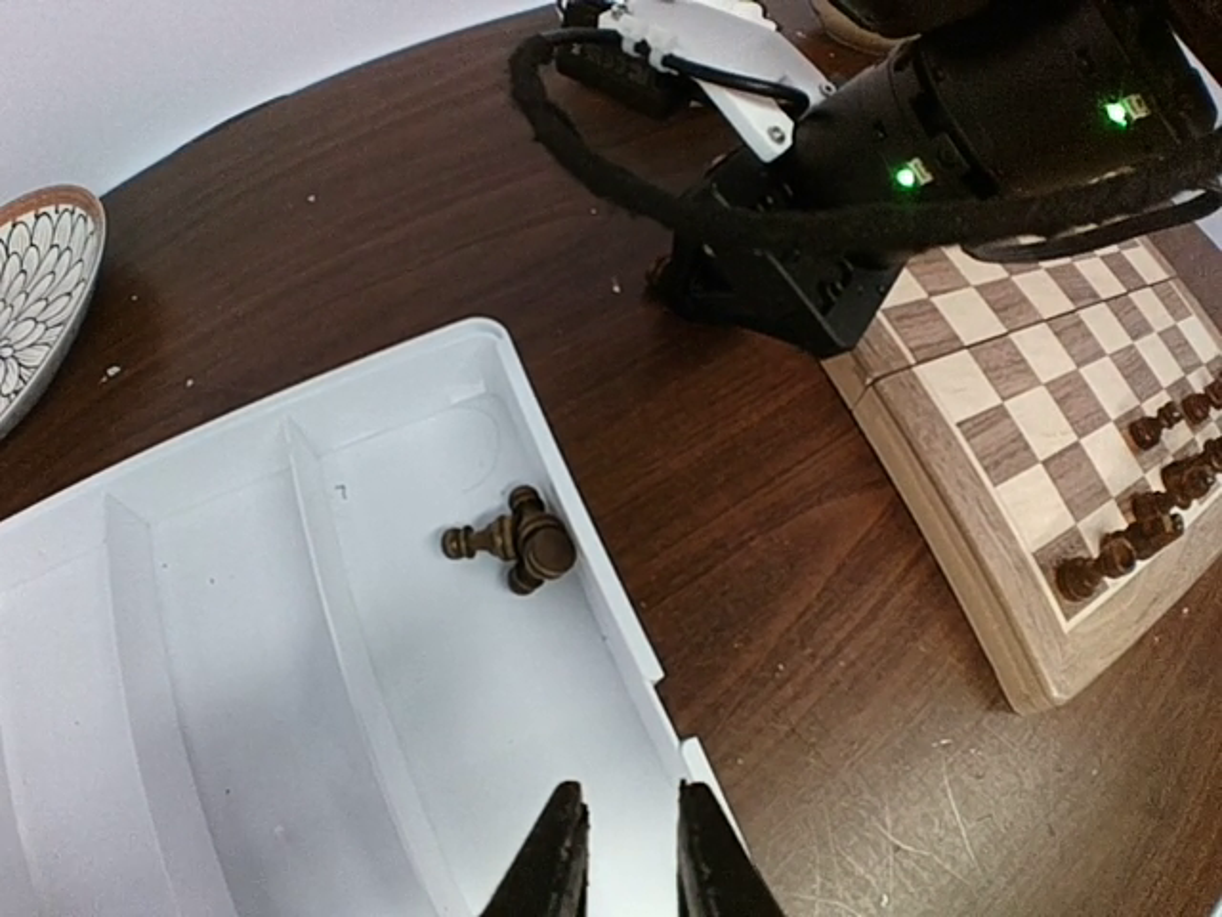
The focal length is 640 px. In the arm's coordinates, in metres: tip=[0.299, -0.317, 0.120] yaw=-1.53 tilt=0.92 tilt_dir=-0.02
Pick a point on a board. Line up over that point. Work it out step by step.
Board: at (995, 386)
Spot straight below the gripper: (609, 801)
Offset right in the image ≈ 0.159 m
Offset up in the image ≈ 0.150 m
Image right, in the arm's axes = (cos(yaw), sin(yaw)) = (cos(-1.53), sin(-1.53)) = (0.041, -0.999)
Image up, in the arm's axes = (-sin(yaw), cos(yaw)) = (0.999, 0.041)
Move = offset right × image right + offset up × image up = 0.159 × (0.041, -0.999) + 0.150 × (0.999, 0.041) = (0.156, -0.153) m
Goal = tip + move = (0.299, -0.317) + (0.156, -0.153) = (0.455, -0.470) m
Distance to move = √(0.156² + (-0.153)²) = 0.219 m
Lined up to begin with (within 0.02 m)? 0.219 ≥ 0.02, so no
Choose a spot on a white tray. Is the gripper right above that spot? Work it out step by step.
White tray: at (273, 707)
Spot straight below the gripper: (609, 801)
Offset right in the image ≈ -0.115 m
Offset up in the image ≈ 0.022 m
Image right, in the arm's axes = (cos(yaw), sin(yaw)) = (cos(-1.53), sin(-1.53)) = (0.041, -0.999)
Image up, in the arm's axes = (-sin(yaw), cos(yaw)) = (0.999, 0.041)
Move = offset right × image right + offset up × image up = -0.115 × (0.041, -0.999) + 0.022 × (0.999, 0.041) = (0.017, 0.116) m
Goal = tip + move = (0.299, -0.317) + (0.017, 0.116) = (0.316, -0.201) m
Distance to move = √(0.017² + 0.116²) = 0.117 m
Lined up (within 0.02 m)? 0.117 ≥ 0.02, so no
